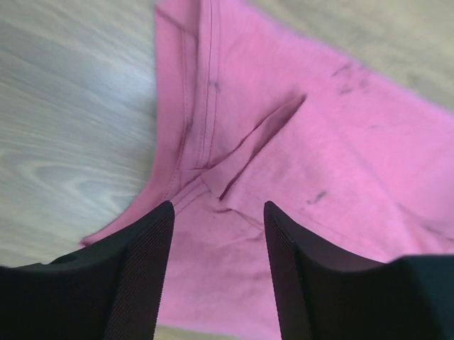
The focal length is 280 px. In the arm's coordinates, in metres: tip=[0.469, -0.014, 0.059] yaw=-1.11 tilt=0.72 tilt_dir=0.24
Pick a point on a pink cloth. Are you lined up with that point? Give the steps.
Pink cloth: pixel (272, 116)
Spot straight below the gripper: (208, 186)
Offset right in the picture ≈ 0.043 m
Offset up in the picture ≈ 0.047 m
Picture right, in the arm's axes = (cos(yaw), sin(yaw)) = (cos(-1.11), sin(-1.11)) = (0.445, -0.896)
Picture up, in the arm's axes = (-sin(yaw), cos(yaw)) = (0.896, 0.445)
Move = offset right * picture right + offset up * picture up = 0.043 * (0.445, -0.896) + 0.047 * (0.896, 0.445) = (0.061, -0.018) m
New position = tip + move = (0.469, -0.014) + (0.061, -0.018) = (0.530, -0.032) m
Length of the move = sqrt(0.061^2 + (-0.018)^2) = 0.064 m
Lined up (within 0.02 m)? 0.064 >= 0.02, so no
